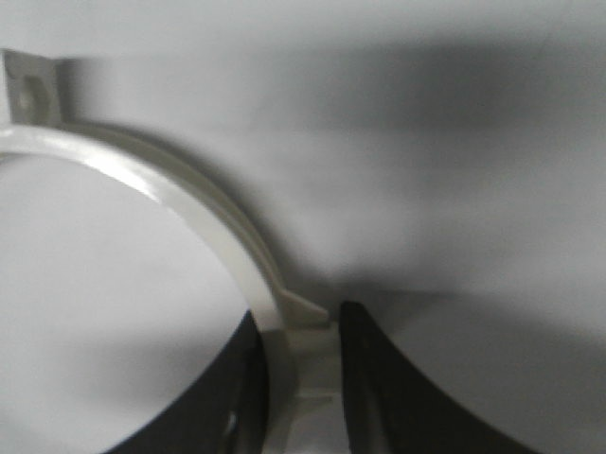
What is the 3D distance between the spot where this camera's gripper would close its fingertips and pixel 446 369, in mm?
38

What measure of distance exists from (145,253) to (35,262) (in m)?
0.030

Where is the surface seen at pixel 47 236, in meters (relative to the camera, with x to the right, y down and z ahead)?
(-0.066, 0.006, 0.124)

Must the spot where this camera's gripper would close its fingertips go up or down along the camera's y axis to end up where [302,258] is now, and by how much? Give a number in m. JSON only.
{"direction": "up", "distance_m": 0.021}

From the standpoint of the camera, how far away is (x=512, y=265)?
0.388ft

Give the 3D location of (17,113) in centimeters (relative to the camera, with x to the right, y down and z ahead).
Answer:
(-6.0, -2.2, 9.9)

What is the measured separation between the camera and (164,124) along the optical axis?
0.377 ft

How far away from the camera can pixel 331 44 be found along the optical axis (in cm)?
11.0

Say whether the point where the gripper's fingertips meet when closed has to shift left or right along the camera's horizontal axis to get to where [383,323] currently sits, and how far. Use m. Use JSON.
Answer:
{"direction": "right", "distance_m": 0.019}

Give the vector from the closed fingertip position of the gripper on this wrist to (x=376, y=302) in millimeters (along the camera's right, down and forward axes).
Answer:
(17, -9, 6)

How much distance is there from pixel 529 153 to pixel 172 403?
95 millimetres

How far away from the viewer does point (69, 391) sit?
0.133 meters

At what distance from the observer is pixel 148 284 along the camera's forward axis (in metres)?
0.125

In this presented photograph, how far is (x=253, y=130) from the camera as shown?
11.4 centimetres

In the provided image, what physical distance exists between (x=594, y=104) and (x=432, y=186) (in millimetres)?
41

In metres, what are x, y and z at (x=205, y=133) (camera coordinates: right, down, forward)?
(-0.023, -0.020, 0.115)

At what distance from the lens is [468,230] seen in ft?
0.384

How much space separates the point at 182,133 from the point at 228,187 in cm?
1.7

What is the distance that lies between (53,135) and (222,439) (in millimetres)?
70

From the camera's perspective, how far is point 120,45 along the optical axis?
4.39 inches

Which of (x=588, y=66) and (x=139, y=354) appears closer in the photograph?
(x=588, y=66)

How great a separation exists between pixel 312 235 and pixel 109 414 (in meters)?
0.078

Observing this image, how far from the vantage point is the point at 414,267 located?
4.72 inches
